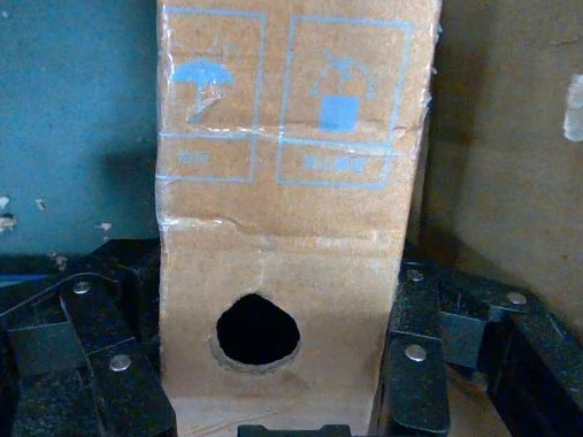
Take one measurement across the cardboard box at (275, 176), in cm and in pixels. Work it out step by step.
Actual size ≈ 5.0 cm
Edges: (158, 176), (413, 177)
Size in pixels = √((413 − 158)² + (177 − 176)²) = 255 px
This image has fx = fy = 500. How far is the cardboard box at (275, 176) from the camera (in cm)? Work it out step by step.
Distance from the camera = focal length × actual size / size in pixels = 500 × 5.0 / 255 = 9.8 cm
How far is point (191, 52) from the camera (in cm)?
9.1
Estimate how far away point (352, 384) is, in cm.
11.2
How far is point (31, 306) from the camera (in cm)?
10.8
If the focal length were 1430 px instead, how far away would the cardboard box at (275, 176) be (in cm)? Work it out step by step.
Distance from the camera = focal length × actual size / size in pixels = 1430 × 5.0 / 255 = 28.0 cm
